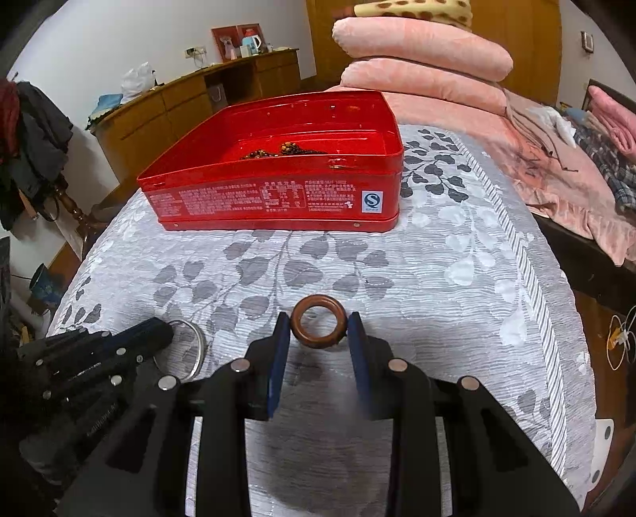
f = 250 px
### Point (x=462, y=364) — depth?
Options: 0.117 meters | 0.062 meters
0.117 meters

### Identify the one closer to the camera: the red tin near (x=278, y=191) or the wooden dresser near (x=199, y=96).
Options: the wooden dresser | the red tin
the red tin

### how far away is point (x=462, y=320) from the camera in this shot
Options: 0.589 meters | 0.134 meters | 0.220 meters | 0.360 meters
0.134 meters

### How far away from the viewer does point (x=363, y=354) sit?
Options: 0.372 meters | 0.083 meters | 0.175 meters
0.083 meters

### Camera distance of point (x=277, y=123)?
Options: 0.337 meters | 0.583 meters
0.337 meters

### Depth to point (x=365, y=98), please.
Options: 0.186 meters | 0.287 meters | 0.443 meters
0.287 meters

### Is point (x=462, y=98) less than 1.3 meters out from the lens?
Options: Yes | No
Yes

